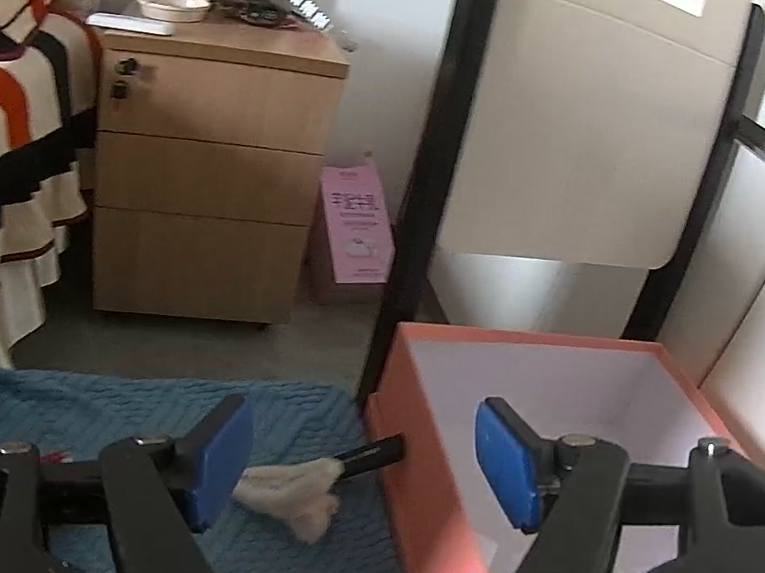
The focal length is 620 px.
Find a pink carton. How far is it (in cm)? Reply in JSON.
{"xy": [350, 252], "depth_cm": 151.0}
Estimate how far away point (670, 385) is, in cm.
64.0
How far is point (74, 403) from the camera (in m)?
0.554
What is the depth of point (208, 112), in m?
1.079
